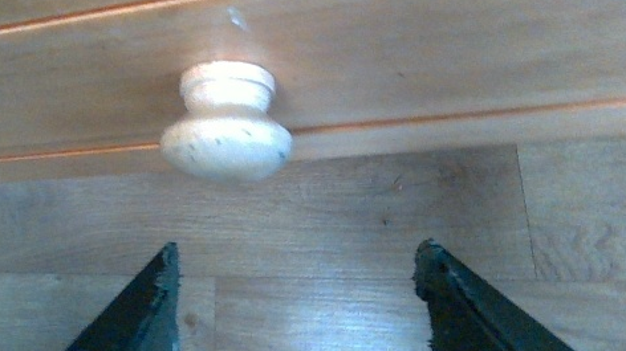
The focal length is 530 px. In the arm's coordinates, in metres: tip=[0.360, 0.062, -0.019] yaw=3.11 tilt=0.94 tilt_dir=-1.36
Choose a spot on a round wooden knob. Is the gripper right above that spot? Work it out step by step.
Round wooden knob: at (226, 123)
Spot straight below the gripper: (394, 322)
Gap right in the picture ≈ -0.009 m
Gap up in the picture ≈ 0.022 m
Picture right, in the arm's axes = (cos(yaw), sin(yaw)) = (cos(3.11), sin(3.11)) = (-1.000, 0.032)
Picture up, in the arm's axes = (-sin(yaw), cos(yaw)) = (-0.032, -1.000)
Move = gap right × picture right + gap up × picture up = -0.009 × (-1.000, 0.032) + 0.022 × (-0.032, -1.000) = (0.008, -0.022) m
Target = tip + move = (0.360, 0.062) + (0.008, -0.022) = (0.368, 0.040) m
Distance to move = √(0.008² + (-0.022)²) = 0.023 m
Lined up (within 0.02 m)? 0.023 ≥ 0.02, so no
